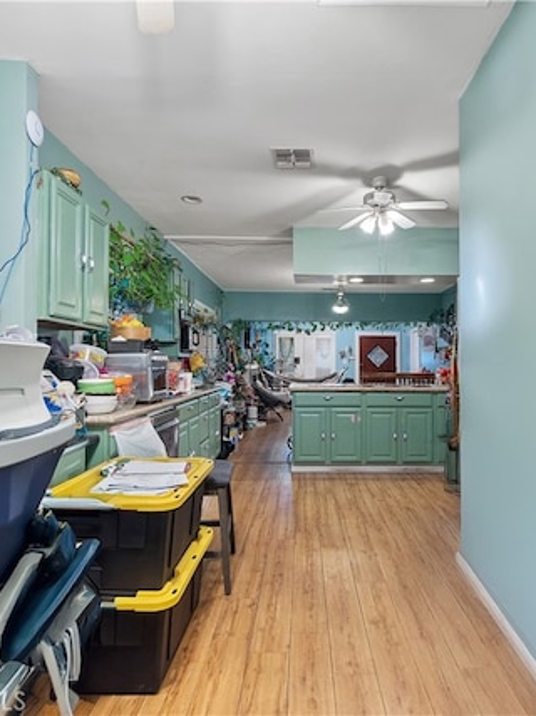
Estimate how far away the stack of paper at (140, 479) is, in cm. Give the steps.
Opposite edges: (97, 482), (188, 482)
Real size ≈ 36.5 cm
Size in pixels = 188 − 97 = 91 px
Focal length ≈ 450 px
Distance = focal length × real size / size in pixels = 450 × 36.5 / 91 = 180.5 cm
